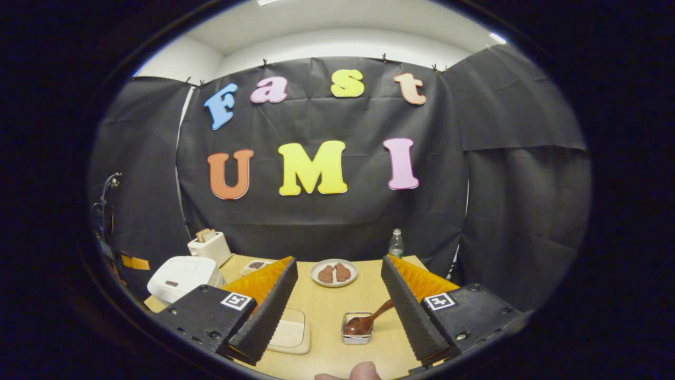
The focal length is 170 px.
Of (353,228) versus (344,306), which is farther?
(353,228)

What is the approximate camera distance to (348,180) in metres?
0.882

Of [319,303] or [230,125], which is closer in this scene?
[319,303]

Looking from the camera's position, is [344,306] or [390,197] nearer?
[344,306]

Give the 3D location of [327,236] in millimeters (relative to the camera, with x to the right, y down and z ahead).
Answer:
(-56, 261, 869)

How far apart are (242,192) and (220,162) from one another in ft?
0.820

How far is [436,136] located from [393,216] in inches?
25.01

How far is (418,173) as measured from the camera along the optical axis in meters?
0.878

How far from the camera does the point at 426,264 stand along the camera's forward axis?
2.921ft

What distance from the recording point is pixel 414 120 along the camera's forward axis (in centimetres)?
88.2

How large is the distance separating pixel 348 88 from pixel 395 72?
440 millimetres

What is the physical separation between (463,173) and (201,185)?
1627 mm

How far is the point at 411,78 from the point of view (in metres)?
0.877

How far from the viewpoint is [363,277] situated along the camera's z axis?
0.616 metres

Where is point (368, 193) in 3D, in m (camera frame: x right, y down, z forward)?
(0.158, 0.002, 0.873)

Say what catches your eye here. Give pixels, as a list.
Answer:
- rice container (288, 336)
- holder (357, 334)

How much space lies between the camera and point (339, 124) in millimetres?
881

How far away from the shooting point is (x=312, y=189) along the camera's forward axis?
34.47 inches
